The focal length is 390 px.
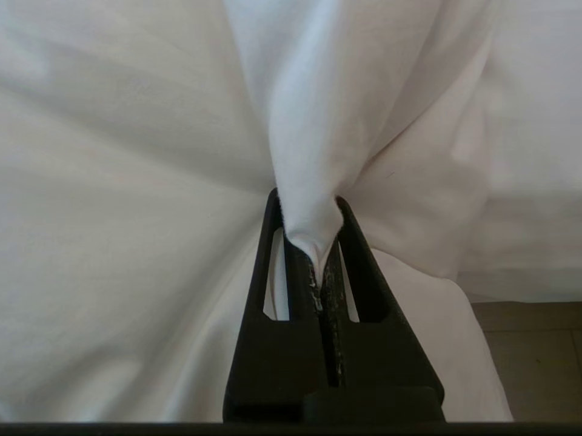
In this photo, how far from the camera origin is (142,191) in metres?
0.150

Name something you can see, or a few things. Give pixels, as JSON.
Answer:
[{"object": "duvet", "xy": [308, 151]}]

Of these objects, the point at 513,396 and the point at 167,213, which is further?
the point at 513,396

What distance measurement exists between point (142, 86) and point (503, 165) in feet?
0.461

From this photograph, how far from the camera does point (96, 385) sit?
14.3 centimetres

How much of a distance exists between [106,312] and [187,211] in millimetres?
48

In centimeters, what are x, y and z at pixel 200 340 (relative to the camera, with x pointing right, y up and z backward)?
(-3.3, -4.4, -13.8)

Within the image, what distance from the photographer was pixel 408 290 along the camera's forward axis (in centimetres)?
13.7

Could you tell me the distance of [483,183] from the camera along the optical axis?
0.150 metres

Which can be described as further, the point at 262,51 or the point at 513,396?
the point at 513,396

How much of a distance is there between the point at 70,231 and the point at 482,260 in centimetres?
17.8

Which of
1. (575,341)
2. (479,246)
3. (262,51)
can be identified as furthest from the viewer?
(575,341)

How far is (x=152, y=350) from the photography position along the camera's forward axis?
0.144 meters

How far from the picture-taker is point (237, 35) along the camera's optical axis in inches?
5.52

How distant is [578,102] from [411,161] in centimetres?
6.4

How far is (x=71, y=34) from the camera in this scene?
0.145 m

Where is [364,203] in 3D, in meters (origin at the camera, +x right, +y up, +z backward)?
(0.026, 0.005, -0.141)

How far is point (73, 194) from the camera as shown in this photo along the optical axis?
5.86 inches
